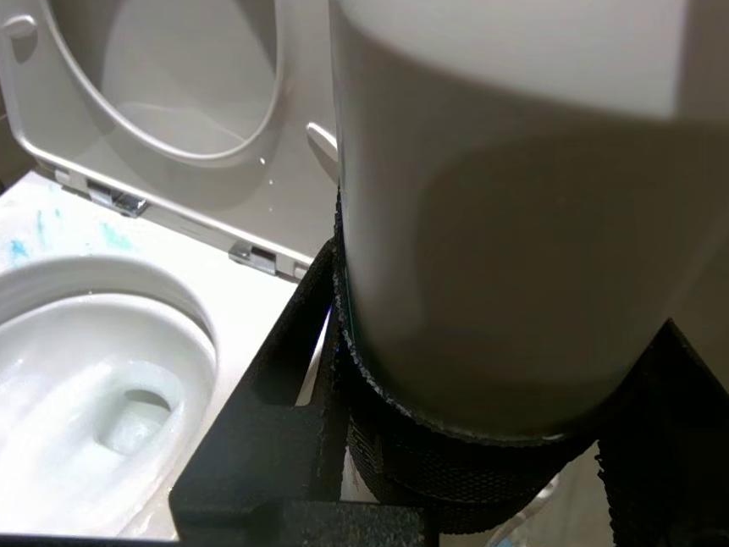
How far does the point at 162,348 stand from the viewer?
0.669m

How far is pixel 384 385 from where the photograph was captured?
0.287 ft

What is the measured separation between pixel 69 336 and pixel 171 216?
188 millimetres

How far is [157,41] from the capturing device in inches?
20.23

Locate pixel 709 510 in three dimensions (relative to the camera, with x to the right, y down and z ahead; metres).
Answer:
(0.044, 0.030, 0.064)

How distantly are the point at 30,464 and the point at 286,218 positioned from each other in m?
0.385

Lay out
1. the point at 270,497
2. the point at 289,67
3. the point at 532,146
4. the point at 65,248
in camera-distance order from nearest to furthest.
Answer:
the point at 532,146
the point at 270,497
the point at 289,67
the point at 65,248

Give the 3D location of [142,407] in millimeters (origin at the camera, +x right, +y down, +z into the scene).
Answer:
(-273, 167, 707)

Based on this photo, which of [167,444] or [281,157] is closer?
[281,157]

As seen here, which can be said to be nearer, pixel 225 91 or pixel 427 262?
pixel 427 262

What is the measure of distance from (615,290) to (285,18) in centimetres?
40.4

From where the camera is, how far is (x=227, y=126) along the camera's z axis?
0.522 m

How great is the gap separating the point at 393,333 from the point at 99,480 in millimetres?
656

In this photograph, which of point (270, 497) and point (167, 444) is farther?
point (167, 444)

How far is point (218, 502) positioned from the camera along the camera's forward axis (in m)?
0.069

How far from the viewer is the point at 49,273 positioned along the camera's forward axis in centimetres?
59.9

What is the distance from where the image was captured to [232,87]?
0.506 metres

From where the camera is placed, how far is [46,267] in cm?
59.5

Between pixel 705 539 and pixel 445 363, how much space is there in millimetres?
39

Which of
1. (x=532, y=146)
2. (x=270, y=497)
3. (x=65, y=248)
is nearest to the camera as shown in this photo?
(x=532, y=146)

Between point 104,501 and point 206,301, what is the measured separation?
0.785 ft

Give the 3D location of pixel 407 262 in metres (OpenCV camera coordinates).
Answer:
(0.005, -0.001, 0.066)

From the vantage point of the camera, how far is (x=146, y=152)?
22.02 inches
